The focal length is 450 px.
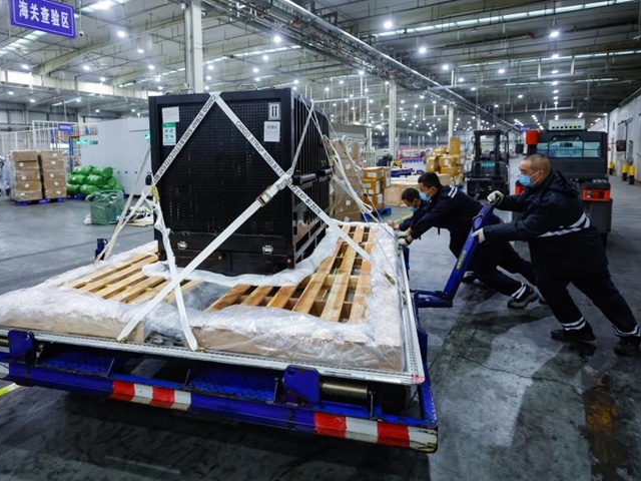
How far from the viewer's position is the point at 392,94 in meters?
19.9

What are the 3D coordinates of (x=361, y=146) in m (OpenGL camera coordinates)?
(1.02, 2.35, -11.32)

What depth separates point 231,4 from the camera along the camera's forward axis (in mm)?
10154

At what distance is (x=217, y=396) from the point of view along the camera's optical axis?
2.14 meters

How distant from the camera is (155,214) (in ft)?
9.12

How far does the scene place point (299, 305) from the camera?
2471 mm

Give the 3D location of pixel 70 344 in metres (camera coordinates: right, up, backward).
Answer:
(-1.36, -0.56, -2.45)

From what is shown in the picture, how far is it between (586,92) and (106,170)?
27.9 m

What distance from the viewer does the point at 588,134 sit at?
8.11 meters

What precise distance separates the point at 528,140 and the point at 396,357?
306 inches

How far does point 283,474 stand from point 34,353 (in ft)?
4.78

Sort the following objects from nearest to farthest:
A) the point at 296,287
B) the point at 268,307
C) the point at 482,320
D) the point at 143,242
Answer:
the point at 268,307, the point at 296,287, the point at 482,320, the point at 143,242

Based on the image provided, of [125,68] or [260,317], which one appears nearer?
[260,317]

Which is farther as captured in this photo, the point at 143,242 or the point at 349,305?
the point at 143,242

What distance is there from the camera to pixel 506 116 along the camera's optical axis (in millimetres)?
41057

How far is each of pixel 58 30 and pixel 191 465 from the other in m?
10.3

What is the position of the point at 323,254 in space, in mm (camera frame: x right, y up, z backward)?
(19, -103, -3402)

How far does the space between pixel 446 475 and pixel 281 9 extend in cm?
1088

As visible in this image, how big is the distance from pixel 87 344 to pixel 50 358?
1.25 feet

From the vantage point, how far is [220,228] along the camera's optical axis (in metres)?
2.68

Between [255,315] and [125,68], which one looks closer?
[255,315]

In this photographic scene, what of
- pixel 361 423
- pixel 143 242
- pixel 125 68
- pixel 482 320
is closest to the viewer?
pixel 361 423

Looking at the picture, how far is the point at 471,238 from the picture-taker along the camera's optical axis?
156 inches
